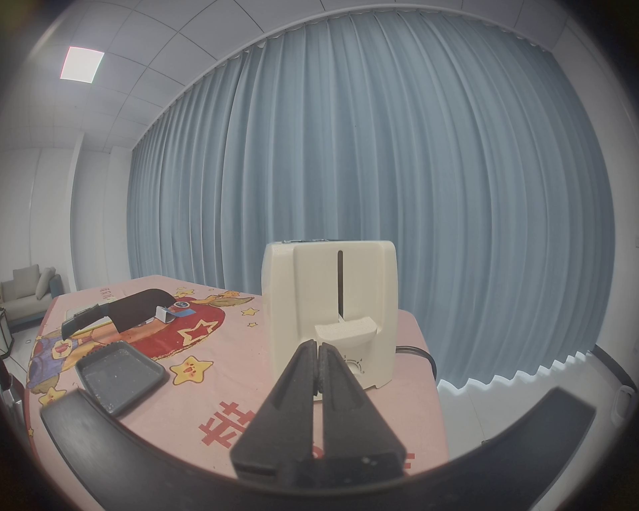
1. Tell me which of the spot at (249,104) and the spot at (405,127) is more distant from the lens.
Farther: the spot at (249,104)
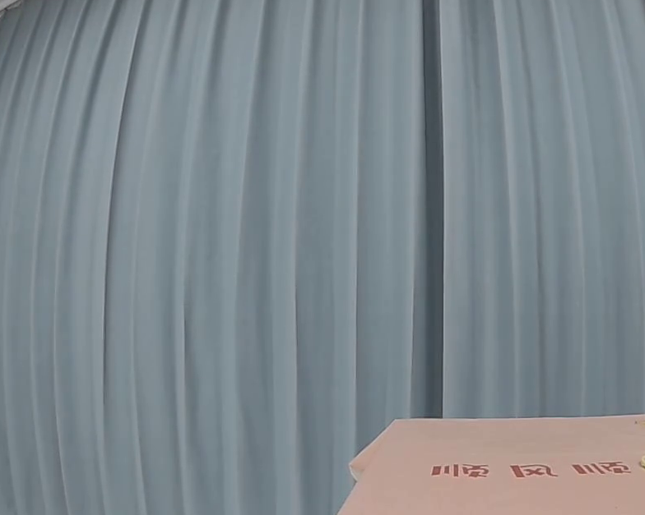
2. Tell me which of the spot at (76,99) and the spot at (309,80) is more distant from the lens.
Farther: the spot at (76,99)
